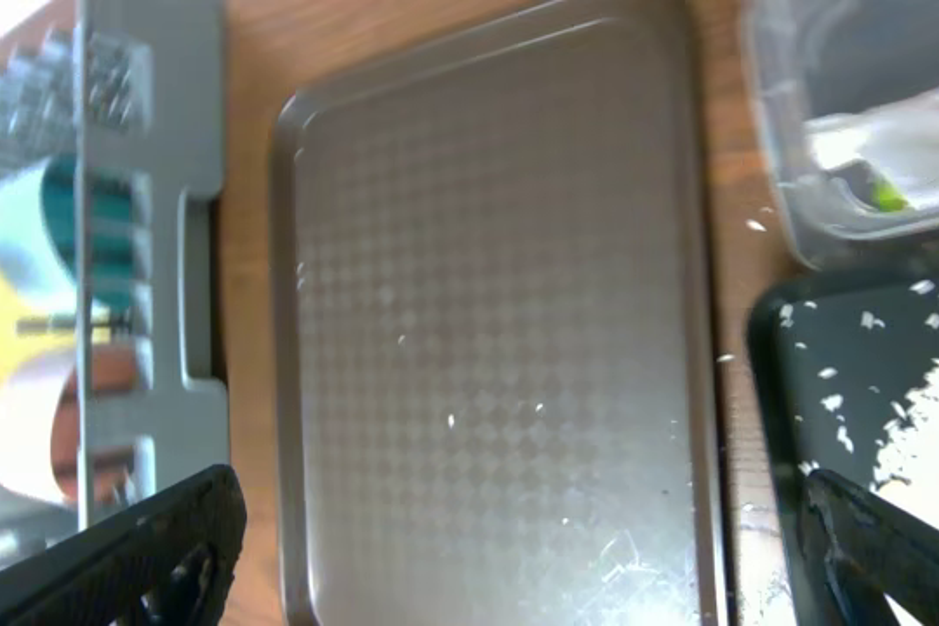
Which way to the black tray @ 879,357 from the tool tip, left or right? -> right
how far in front of the tool tip is the black tray @ 879,357, along the approach -> About 143 millimetres, forward only.
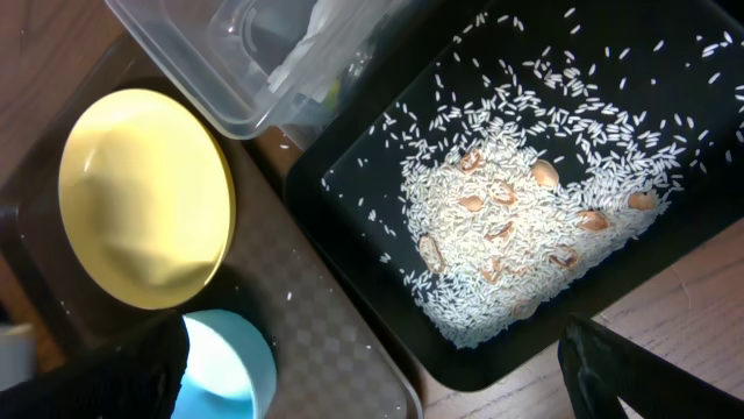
Which way to the black tray @ 706,210 from the tool tip, left or right? -> right
how far in front of the tool tip is the black tray @ 706,210, along the approach -> About 122 millimetres, forward only.
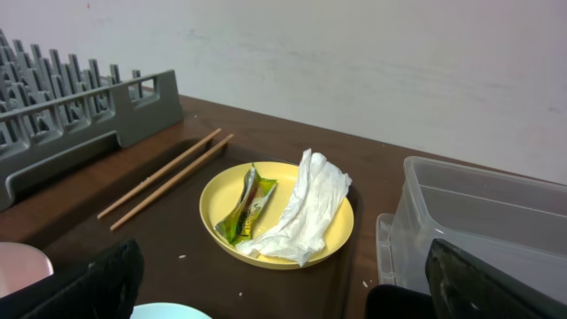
Which way to the yellow plate @ 221,193 from the tool tip, left or right? -> left
how far in front of the tool tip is the yellow plate @ 221,193, along the approach -> About 251 millimetres, forward only.
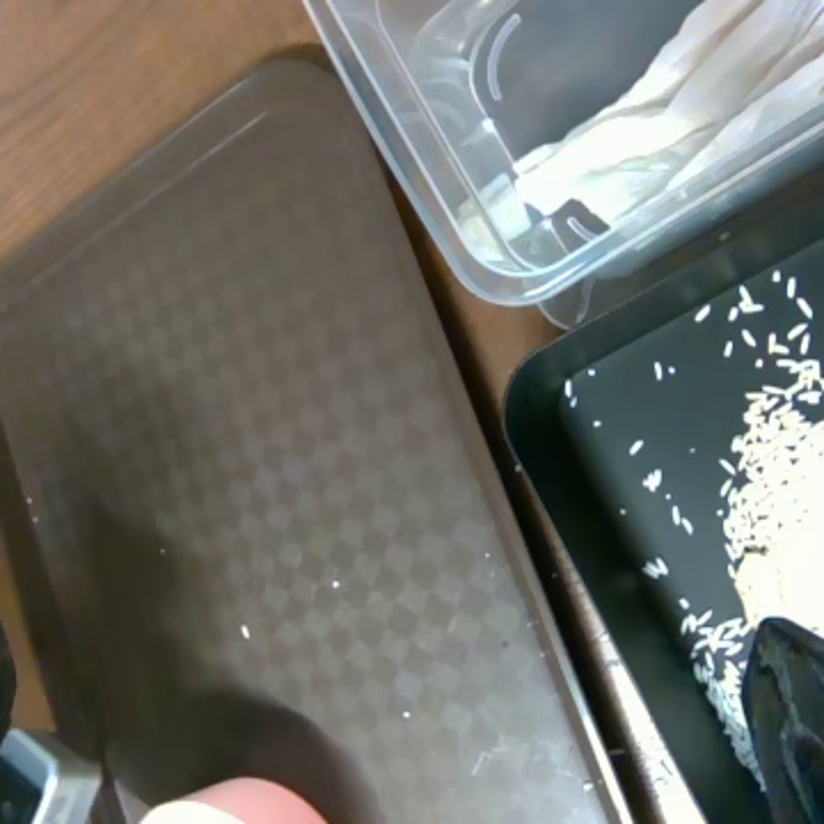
Which way to the black tray @ 811,236 from the tool tip, left or right? -> right
how far in front of the tool tip is the black tray @ 811,236, along the approach -> About 167 millimetres, forward only.
